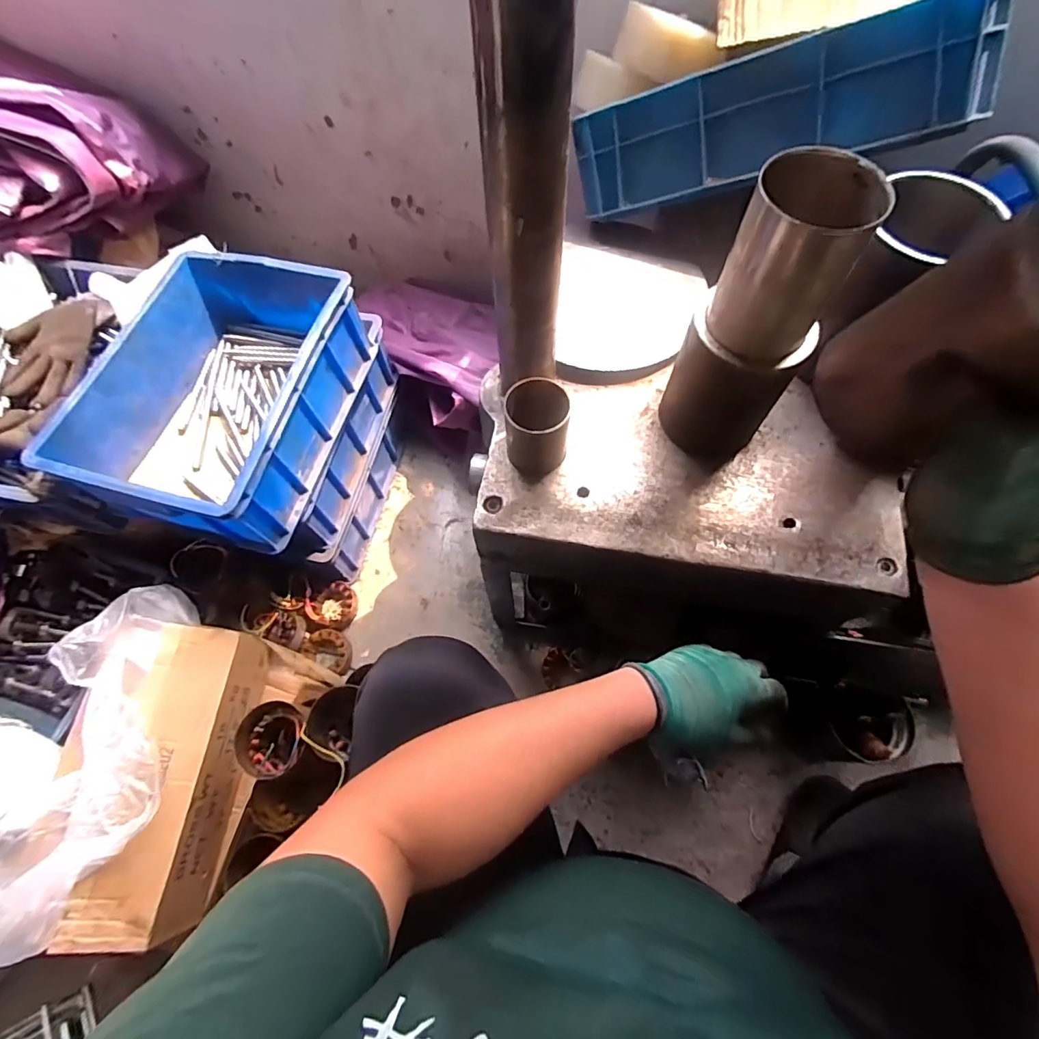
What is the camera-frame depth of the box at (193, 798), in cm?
70.3
